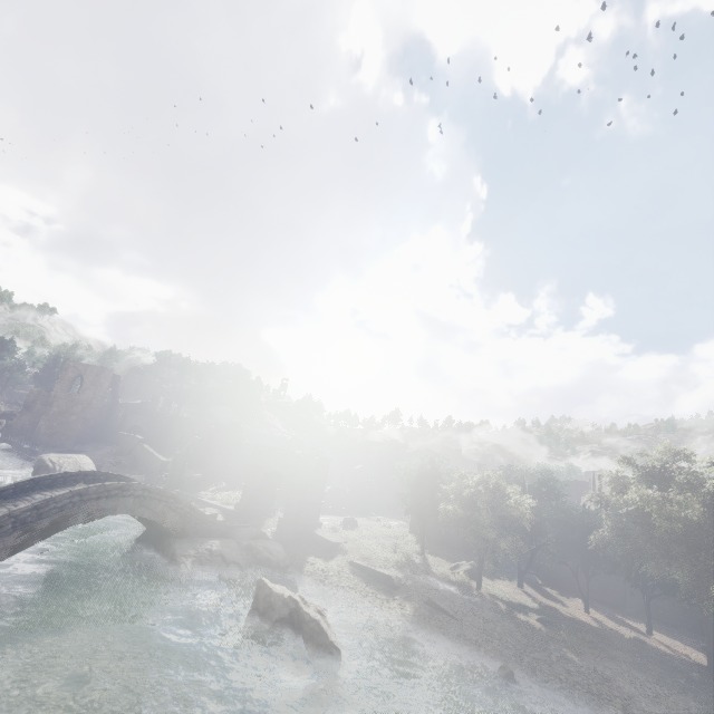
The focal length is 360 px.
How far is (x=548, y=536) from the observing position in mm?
29781

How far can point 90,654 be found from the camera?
43.1 ft

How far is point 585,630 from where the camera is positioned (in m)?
22.3

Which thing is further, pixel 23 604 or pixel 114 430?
pixel 114 430

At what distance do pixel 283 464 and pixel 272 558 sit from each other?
9462mm

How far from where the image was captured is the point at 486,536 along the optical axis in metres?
23.0

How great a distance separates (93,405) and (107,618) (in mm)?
41580

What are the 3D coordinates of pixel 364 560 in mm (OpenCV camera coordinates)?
(543, 15256, 26750)

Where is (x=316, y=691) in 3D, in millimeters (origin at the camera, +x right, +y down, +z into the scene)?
(-1553, 12745, 13617)

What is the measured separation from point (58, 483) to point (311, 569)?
52.3 ft

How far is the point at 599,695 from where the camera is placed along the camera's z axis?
16719mm

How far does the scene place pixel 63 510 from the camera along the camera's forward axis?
16.8m

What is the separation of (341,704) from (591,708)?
1142 centimetres

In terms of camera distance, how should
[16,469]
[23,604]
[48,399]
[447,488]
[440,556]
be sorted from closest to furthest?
[23,604], [447,488], [440,556], [16,469], [48,399]

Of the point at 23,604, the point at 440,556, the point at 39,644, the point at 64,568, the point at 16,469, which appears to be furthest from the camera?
the point at 16,469

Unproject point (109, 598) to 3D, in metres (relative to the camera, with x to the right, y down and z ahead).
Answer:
(-12.09, 11.82, 17.47)

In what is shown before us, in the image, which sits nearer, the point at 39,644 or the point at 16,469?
the point at 39,644

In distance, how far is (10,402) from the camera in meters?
69.6

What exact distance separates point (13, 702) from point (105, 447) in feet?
140

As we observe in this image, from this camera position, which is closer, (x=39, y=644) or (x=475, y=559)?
(x=39, y=644)

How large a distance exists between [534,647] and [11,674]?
2306 cm

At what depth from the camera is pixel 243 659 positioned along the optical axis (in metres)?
15.4

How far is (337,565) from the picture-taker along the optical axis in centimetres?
2542
